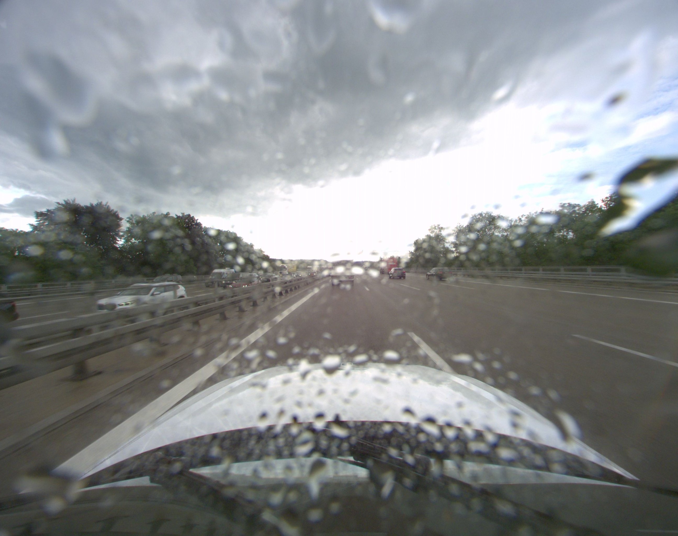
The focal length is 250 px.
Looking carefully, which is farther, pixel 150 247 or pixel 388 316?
pixel 150 247

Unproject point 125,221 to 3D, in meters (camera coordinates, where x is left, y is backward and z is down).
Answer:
(46.84, -54.34, -9.55)

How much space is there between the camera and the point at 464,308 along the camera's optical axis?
914cm

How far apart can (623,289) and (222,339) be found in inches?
835

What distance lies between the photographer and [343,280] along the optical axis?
20335mm

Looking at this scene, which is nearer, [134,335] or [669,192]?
[134,335]

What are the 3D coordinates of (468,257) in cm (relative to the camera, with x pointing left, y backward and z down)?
(-2542, -5170, -171)

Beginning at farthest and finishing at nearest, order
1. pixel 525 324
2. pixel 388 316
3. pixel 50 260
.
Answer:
1. pixel 50 260
2. pixel 388 316
3. pixel 525 324

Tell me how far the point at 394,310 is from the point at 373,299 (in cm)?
362

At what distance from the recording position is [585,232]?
2461 cm

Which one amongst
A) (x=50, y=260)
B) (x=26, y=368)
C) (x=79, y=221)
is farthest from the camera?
(x=79, y=221)

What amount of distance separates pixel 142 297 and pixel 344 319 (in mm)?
10278

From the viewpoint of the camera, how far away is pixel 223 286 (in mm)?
30709

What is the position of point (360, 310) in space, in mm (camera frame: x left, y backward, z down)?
(-584, -8996, 1550)

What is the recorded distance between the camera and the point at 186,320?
5363 mm

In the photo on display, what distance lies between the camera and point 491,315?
786cm

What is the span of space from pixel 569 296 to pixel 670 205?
2378 centimetres

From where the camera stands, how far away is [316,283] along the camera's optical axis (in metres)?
24.9

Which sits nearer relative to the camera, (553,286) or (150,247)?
(553,286)

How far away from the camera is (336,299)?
1289 centimetres

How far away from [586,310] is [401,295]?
295 inches

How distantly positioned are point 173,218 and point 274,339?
6635 centimetres

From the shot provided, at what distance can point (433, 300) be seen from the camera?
11762 millimetres
